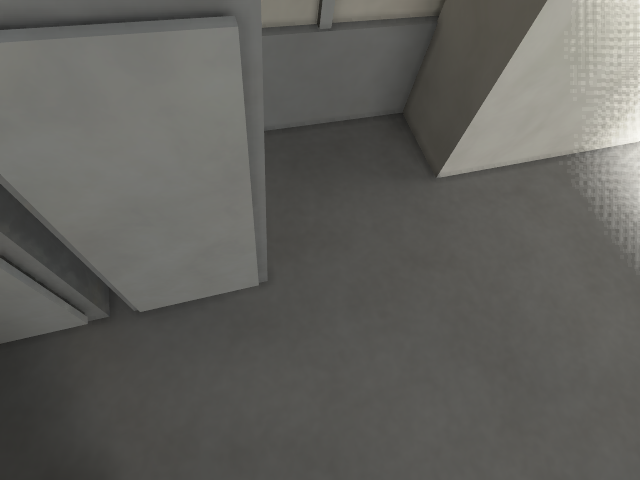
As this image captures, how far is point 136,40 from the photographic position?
60.9cm

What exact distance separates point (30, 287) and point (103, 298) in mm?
465

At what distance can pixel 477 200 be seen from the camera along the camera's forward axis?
2185mm

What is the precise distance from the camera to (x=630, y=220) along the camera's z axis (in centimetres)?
224.5

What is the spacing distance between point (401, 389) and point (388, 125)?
1.567 m

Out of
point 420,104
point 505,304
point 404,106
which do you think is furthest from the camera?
point 404,106

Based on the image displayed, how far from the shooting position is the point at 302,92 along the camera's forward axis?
2.077 m

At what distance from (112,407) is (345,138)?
1.798 meters

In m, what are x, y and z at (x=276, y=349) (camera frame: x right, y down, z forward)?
(-0.192, 0.483, 1.662)

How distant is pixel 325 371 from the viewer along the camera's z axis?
5.387 feet

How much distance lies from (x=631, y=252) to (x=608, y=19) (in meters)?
1.298

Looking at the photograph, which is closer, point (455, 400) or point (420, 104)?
point (455, 400)

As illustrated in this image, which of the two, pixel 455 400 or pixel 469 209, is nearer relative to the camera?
pixel 455 400

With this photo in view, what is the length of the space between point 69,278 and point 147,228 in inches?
19.78

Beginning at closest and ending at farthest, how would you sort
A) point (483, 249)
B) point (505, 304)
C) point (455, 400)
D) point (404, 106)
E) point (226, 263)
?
1. point (226, 263)
2. point (455, 400)
3. point (505, 304)
4. point (483, 249)
5. point (404, 106)

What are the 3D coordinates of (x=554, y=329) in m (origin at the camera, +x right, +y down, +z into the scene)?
(1.155, 0.441, 1.858)

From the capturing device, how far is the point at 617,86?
1926mm

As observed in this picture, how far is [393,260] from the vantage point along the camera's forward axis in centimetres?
193.7

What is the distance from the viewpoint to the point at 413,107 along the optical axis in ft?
7.588

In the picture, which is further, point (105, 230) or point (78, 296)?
point (78, 296)

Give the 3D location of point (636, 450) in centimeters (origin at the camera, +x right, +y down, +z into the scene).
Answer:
(137.1, 91.2, 163.4)

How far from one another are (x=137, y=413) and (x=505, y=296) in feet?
5.773

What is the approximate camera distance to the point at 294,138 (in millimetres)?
2249
